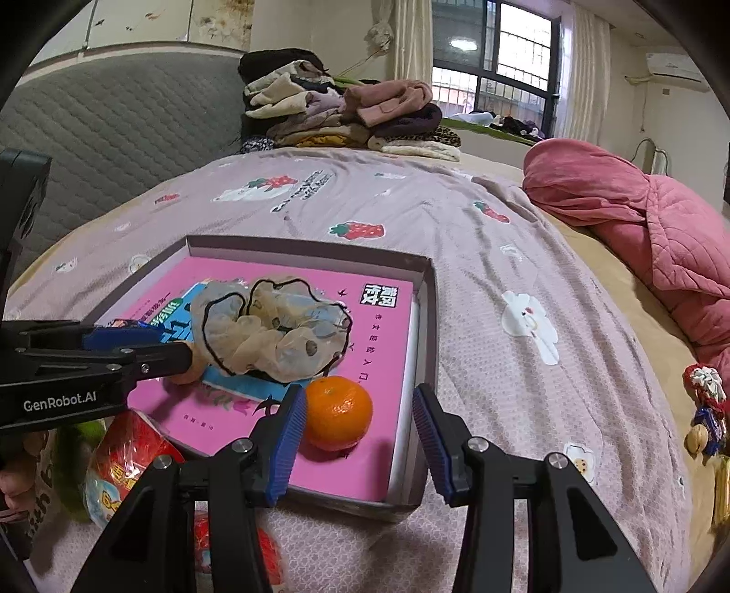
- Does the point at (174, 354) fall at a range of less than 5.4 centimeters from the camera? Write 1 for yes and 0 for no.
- 0
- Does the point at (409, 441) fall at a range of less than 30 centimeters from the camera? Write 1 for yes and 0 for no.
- 1
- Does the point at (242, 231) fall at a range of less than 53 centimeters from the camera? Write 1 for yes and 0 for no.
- 1
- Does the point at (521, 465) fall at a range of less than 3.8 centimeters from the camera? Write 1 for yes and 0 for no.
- 0
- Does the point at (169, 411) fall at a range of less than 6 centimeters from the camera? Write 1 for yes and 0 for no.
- 0
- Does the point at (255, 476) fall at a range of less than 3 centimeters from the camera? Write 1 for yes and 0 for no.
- 0
